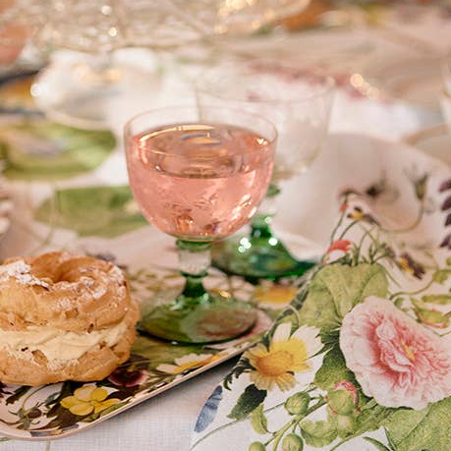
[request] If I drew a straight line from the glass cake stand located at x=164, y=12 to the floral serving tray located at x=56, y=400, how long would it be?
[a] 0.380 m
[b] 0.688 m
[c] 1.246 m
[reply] a
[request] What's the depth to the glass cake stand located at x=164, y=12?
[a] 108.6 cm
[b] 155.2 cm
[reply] a
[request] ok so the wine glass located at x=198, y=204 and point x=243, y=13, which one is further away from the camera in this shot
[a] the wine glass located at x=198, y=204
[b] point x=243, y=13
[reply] b
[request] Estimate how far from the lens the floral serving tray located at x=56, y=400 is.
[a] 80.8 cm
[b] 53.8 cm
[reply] a
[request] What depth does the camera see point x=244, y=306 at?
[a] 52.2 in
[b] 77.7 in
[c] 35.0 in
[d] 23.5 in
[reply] c
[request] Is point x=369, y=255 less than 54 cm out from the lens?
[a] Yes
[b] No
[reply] b
